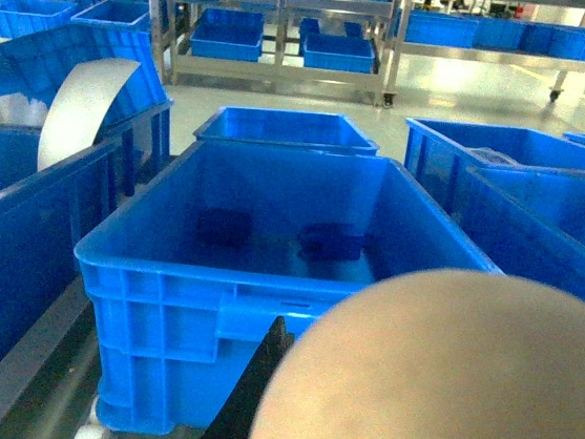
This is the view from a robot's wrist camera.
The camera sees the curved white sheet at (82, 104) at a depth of 59.4cm.
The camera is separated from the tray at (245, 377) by 9.0cm.
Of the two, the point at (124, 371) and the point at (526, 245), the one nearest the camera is the point at (124, 371).
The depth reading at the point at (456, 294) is 7.6cm.
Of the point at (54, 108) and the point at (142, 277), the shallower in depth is the point at (142, 277).
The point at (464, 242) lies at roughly 38.4cm from the camera.
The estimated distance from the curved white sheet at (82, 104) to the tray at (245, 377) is 61.3cm.
